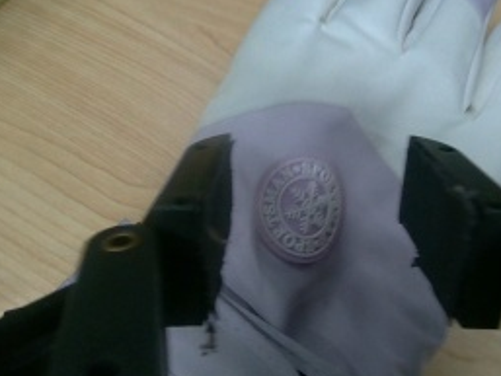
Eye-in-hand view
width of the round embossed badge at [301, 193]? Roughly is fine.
0.02 metres
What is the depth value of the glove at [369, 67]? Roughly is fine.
0.12 metres
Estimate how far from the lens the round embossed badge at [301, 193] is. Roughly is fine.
0.10 metres
